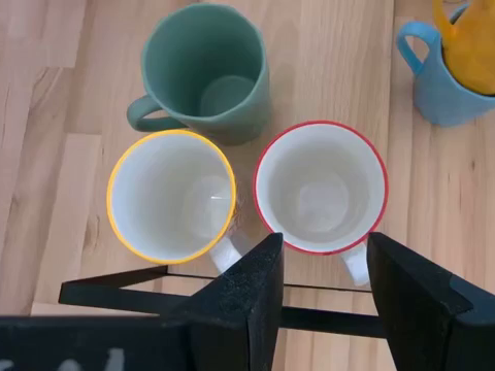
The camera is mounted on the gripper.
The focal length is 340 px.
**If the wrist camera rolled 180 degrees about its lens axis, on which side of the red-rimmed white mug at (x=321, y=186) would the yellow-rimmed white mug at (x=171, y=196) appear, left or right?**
Right

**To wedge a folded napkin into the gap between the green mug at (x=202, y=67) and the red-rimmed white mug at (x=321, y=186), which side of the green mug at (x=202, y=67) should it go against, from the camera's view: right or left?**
Right

